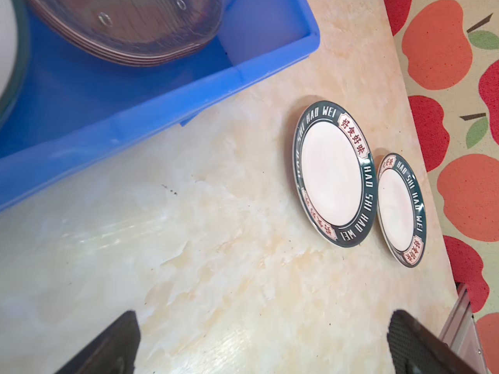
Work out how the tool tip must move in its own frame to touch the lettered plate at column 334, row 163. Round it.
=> right by 10 cm / down by 6 cm / forward by 27 cm
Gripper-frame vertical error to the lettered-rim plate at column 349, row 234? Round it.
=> down by 13 cm
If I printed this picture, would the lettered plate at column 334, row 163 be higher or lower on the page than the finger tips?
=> higher
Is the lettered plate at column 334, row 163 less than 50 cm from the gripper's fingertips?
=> yes
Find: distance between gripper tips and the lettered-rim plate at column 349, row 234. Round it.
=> 27 cm
